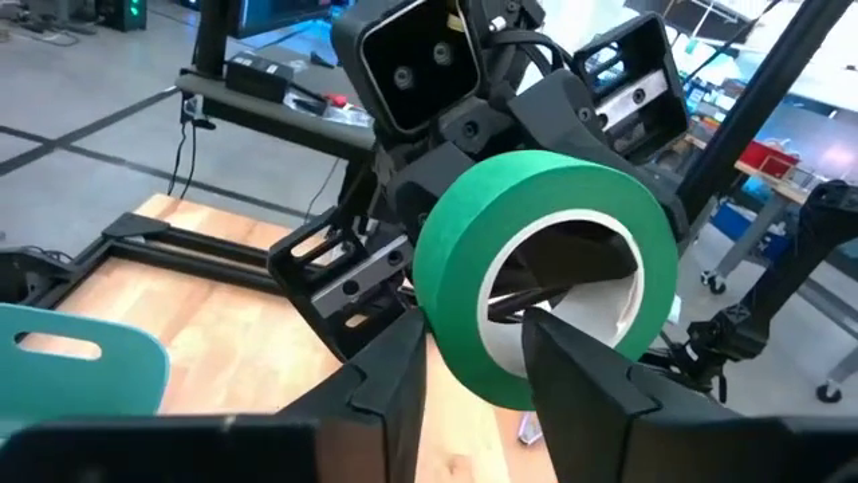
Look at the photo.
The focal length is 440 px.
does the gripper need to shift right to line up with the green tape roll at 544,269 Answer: Yes.
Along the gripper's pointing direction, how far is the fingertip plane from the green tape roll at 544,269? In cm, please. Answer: 1.3 centimeters.
